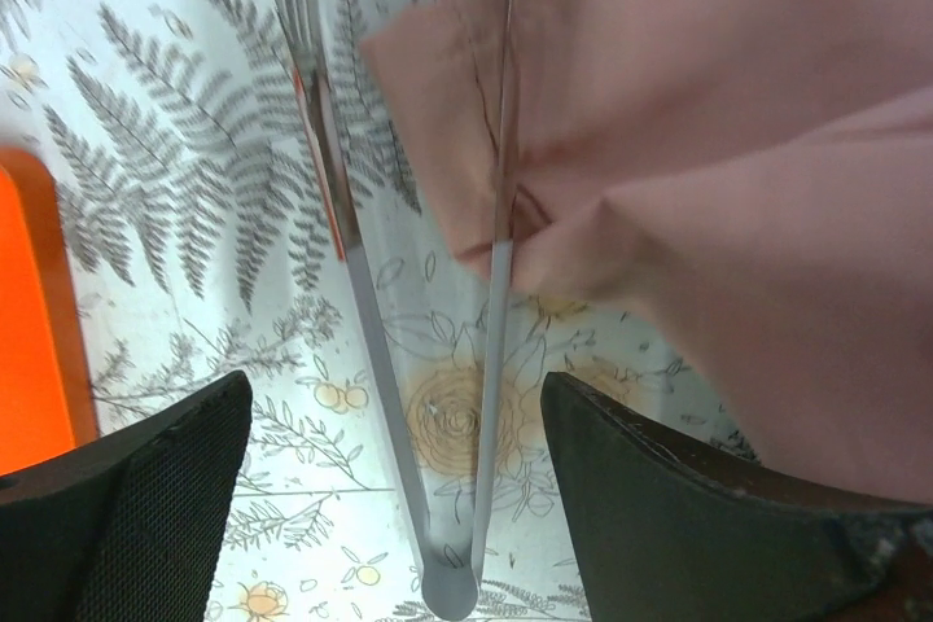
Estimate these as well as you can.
If the robot was trying to centre the pink garment @ column 730, row 206, did its aim overshoot to the left?
=> yes
If we cropped this photo down to only its left half, would the part of the pink garment @ column 730, row 206 still be in it?
=> no
